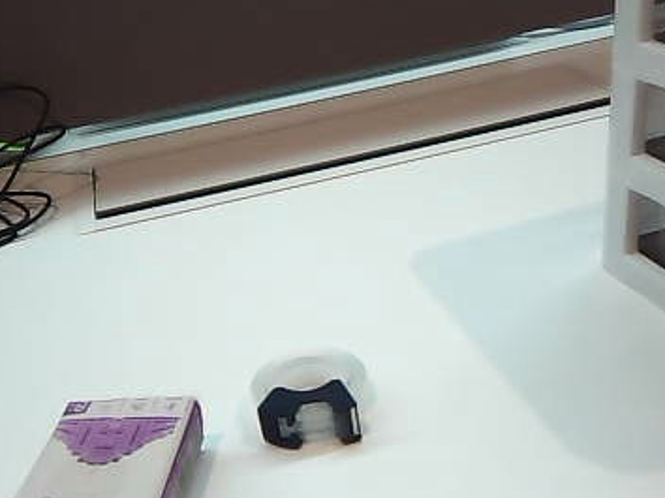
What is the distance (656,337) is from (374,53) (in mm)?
372

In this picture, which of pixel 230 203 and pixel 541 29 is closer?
pixel 230 203

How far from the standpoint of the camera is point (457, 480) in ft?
1.010

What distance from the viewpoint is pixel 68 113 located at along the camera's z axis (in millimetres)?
629

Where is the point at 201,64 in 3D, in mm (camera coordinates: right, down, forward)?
(-97, -137, 638)

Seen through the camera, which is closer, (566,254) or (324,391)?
(324,391)

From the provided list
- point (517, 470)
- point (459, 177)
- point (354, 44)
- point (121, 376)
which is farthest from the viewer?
point (354, 44)

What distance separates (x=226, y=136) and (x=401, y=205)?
7.47 inches

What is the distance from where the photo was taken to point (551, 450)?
31.7 cm

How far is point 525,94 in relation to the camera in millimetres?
646

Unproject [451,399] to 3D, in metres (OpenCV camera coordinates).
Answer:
(0.049, 0.062, 0.348)

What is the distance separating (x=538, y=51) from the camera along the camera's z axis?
0.714 metres

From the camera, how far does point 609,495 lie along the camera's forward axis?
29.5 centimetres

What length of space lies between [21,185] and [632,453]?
46.0 cm

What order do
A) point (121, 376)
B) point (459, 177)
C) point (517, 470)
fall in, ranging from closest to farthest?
point (517, 470) < point (121, 376) < point (459, 177)

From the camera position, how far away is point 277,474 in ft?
1.053

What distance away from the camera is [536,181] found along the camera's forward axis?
20.35 inches

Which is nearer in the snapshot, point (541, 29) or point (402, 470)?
point (402, 470)

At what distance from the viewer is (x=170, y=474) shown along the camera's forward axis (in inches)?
11.48

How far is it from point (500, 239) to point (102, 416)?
23.6 cm

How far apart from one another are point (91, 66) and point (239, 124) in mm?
117

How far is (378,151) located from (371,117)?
68mm

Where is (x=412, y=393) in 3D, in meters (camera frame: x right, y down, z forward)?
(0.033, 0.060, 0.355)
